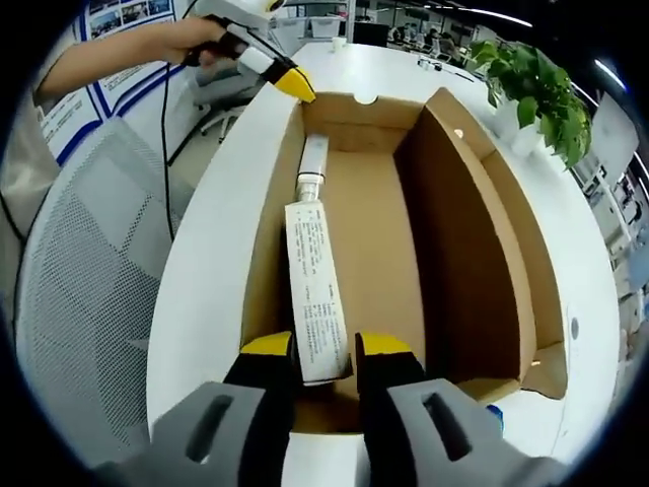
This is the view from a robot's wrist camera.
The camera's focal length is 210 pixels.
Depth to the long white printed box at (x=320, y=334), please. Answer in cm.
10.8 cm or so.
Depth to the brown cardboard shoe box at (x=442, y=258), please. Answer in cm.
17.5 cm or so.
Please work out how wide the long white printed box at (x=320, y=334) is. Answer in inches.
The long white printed box at (x=320, y=334): about 1.0 in.
